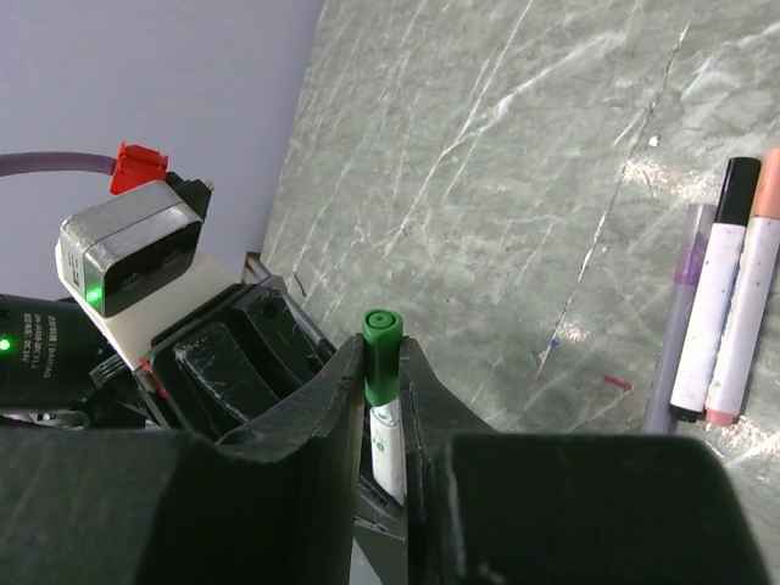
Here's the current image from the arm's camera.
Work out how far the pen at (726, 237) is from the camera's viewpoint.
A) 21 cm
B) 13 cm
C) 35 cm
A) 21 cm
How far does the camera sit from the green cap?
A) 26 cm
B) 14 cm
B) 14 cm
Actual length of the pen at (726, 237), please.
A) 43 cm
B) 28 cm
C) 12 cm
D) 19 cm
C) 12 cm
